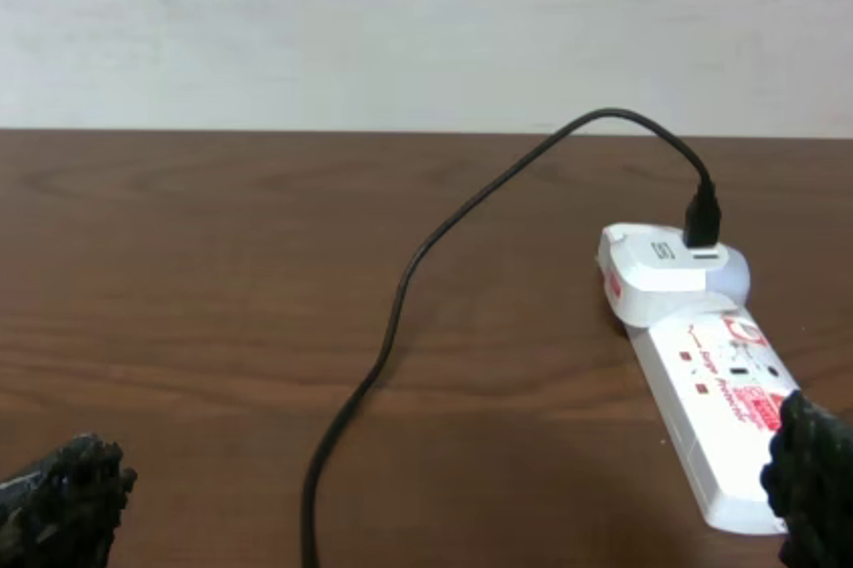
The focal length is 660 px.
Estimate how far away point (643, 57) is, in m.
0.585
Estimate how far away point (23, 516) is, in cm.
7.7
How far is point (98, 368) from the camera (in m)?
0.350
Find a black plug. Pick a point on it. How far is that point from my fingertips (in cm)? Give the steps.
Where the fingertips would meet: pixel (421, 480), depth ≈ 9.5 cm
Black plug: pixel (704, 209), depth ≈ 34.0 cm
Forward = object depth - fingertip depth = 34.0 - 9.5 = 24.5 cm
Right of the fingertips ≈ 14.7 cm
Down from the fingertips ≈ -5.1 cm
Total distance = sqrt(forward^2 + right^2 + down^2) = sqrt(24.5^2 + 14.7^2 + (-5.1)^2) = 29.0 cm
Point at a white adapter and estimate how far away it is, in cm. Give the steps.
Pixel: (722, 385)
Edges: (655, 227), (779, 530)
Size in the image = sqrt((779 - 655)^2 + (530 - 227)^2) = 327 px
Physical size ≈ 15.5 cm
Depth = focal length * physical size / size in the image = 660 * 15.5 / 327 = 31.3 cm
